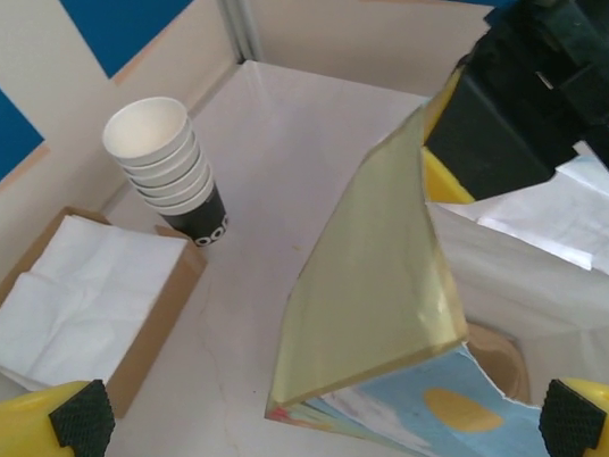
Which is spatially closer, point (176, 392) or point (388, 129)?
point (176, 392)

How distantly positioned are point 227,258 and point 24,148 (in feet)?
0.942

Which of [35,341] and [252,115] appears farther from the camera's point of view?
[252,115]

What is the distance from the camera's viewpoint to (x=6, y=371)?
0.491 metres

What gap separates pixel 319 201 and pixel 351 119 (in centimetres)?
16.3

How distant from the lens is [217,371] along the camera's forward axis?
49.5 centimetres

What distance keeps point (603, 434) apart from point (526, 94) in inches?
5.74

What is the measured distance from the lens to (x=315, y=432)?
1.439 ft

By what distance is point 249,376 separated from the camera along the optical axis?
485mm

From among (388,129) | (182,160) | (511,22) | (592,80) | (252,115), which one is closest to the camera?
(592,80)

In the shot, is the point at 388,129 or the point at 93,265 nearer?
the point at 93,265

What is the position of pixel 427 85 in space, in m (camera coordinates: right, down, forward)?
(0.202, -0.233, 0.728)

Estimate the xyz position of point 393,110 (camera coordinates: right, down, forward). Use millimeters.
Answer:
(137, -180, 683)

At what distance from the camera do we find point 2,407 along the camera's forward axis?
0.079 meters

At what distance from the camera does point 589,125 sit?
156mm

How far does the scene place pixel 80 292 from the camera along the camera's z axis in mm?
535

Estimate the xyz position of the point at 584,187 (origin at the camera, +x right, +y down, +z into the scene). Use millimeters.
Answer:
(137, -20, 214)

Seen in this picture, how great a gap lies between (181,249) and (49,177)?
0.224 meters

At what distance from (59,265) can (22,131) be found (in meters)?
0.171

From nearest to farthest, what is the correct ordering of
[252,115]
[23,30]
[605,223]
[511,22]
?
[511,22], [605,223], [23,30], [252,115]

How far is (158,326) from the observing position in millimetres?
513

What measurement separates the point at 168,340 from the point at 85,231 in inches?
7.51

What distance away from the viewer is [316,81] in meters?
0.757
